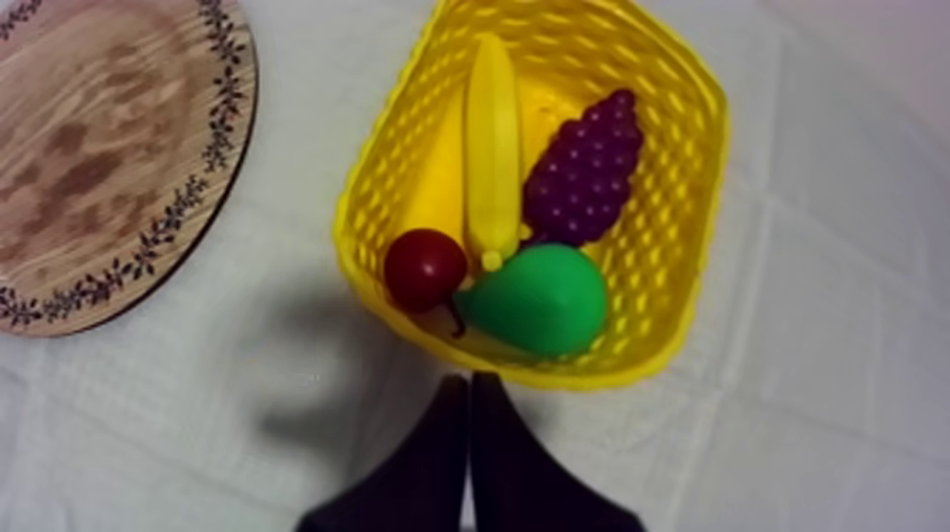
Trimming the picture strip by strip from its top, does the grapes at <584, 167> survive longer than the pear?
no
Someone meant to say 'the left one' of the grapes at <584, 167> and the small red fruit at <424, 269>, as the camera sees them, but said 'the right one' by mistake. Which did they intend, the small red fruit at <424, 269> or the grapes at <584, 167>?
the small red fruit
